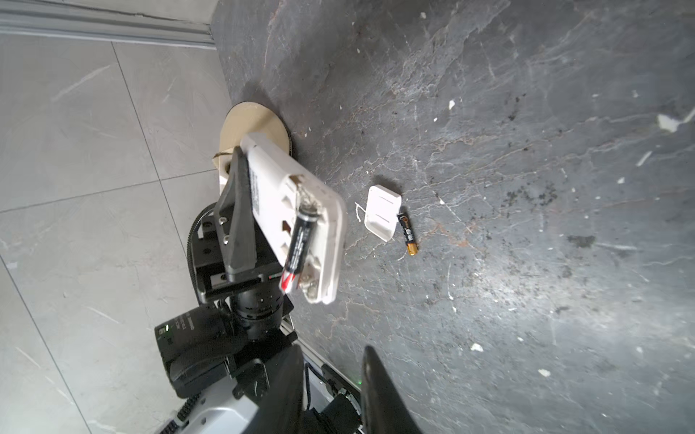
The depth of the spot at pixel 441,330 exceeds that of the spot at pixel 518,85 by 108 millimeters.
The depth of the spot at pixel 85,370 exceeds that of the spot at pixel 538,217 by 303 millimeters.
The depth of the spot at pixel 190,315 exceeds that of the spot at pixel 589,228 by 78 millimeters.
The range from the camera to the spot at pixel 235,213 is 172 millimeters.
